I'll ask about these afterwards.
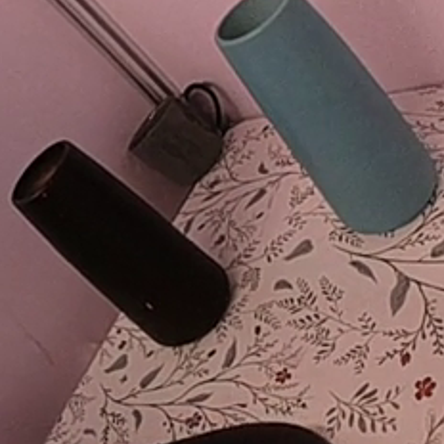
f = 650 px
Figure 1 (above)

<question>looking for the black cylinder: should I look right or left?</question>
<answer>left</answer>
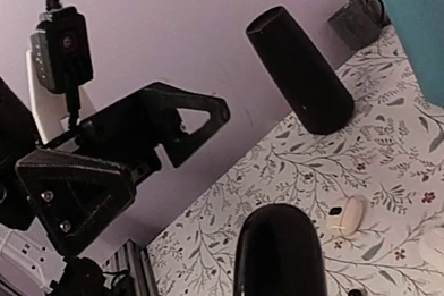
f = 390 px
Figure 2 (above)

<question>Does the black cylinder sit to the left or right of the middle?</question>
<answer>right</answer>
